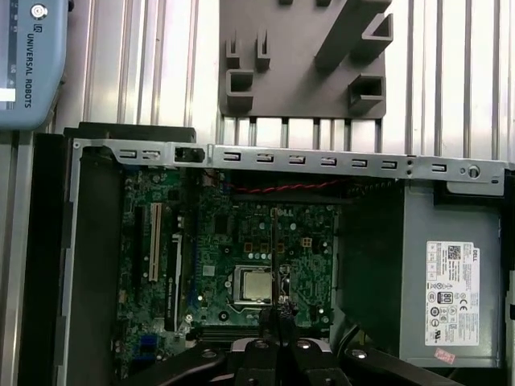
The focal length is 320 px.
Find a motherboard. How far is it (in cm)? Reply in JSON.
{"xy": [195, 277], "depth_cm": 36.2}
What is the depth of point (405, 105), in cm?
40.6
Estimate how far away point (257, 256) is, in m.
0.361
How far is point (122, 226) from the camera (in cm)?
36.0
